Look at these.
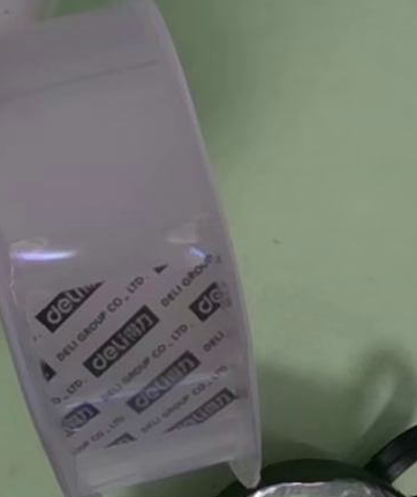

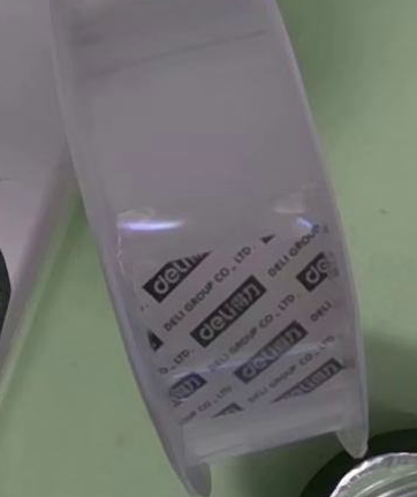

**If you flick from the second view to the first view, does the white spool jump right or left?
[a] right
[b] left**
[b]

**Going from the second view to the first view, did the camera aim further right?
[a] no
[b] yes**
[b]

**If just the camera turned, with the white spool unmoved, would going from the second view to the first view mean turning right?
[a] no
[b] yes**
[b]

